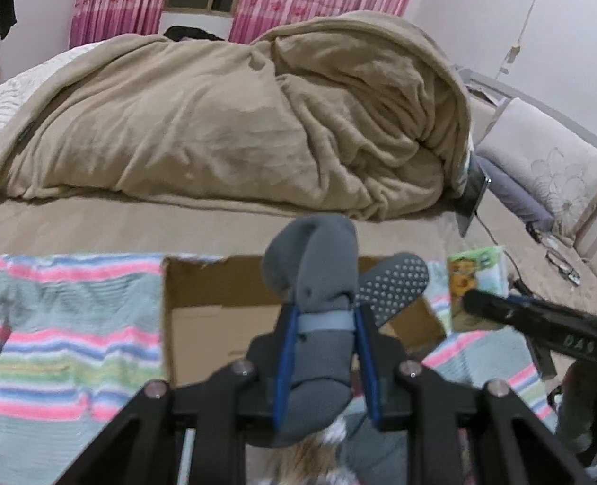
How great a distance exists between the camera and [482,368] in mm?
319

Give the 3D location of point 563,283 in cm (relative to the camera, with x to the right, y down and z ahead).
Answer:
(80.1, 12.7, 60.4)

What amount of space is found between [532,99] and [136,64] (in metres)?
1.954

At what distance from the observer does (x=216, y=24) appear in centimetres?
201.9

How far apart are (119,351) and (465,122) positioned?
2.234 ft

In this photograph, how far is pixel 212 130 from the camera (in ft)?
1.332

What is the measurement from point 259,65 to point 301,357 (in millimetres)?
615

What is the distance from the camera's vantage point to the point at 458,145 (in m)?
0.557

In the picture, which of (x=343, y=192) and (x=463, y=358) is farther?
(x=343, y=192)

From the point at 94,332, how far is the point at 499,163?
5.192 ft

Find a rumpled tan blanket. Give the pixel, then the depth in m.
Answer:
[240, 116], 0.417 m

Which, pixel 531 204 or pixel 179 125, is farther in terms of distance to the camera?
pixel 531 204

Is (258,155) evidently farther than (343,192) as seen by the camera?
No

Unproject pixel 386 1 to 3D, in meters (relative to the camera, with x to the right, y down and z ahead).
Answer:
(0.794, -2.377, 2.017)

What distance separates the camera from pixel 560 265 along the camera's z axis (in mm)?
671

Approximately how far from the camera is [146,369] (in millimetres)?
221

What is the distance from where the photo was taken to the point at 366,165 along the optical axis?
528 millimetres

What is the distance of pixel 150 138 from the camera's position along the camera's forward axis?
371 mm
